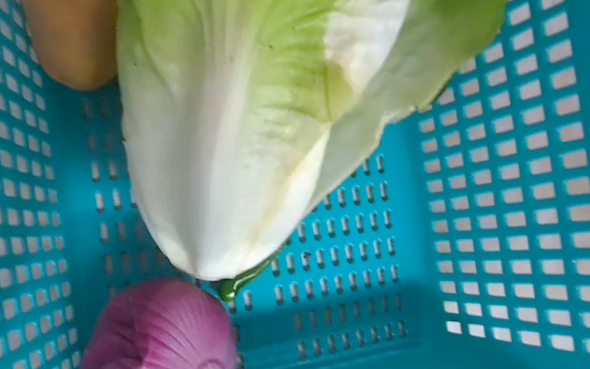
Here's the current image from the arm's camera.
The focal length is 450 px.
Looking through the camera, the green-white cabbage at x=255, y=67 is about 16 cm away.
The point at x=452, y=297 lies at a distance from the green-white cabbage at x=255, y=67 of about 18 cm.
Between the point at x=303, y=55 and the point at x=260, y=361, the one more in the foreground is the point at x=303, y=55.
The range from the camera to the point at x=452, y=297 is 27 cm.
The distance between the lens and the point at x=379, y=353 is 27 cm.
From the lens, the point at x=511, y=34 is about 24 cm away.
